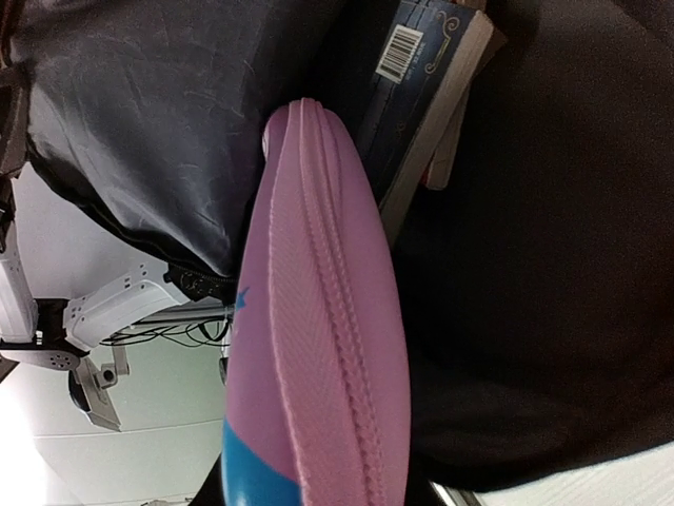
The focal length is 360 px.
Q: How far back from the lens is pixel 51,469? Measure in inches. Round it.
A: 52 in
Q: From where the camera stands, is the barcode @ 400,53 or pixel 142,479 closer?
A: The barcode @ 400,53
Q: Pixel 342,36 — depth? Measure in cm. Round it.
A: 18 cm
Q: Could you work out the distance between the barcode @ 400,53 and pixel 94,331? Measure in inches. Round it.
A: 19 in
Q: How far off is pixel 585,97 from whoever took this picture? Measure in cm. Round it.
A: 13 cm
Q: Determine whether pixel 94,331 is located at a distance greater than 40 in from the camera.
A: No
